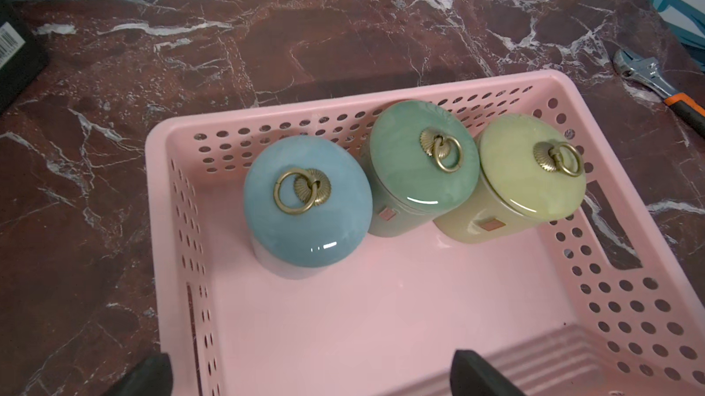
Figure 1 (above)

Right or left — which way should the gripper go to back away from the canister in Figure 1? Left.
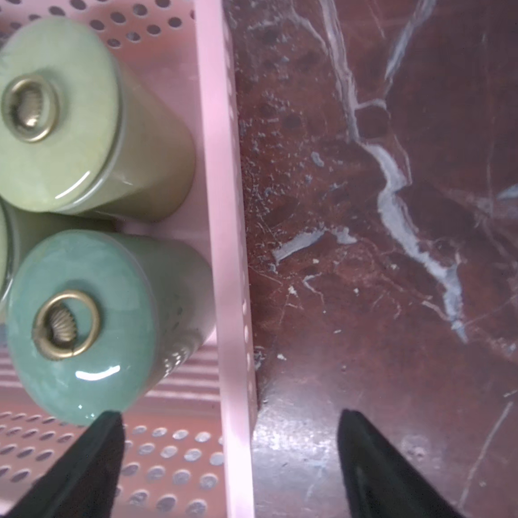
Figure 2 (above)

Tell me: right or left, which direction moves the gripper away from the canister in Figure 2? Right.
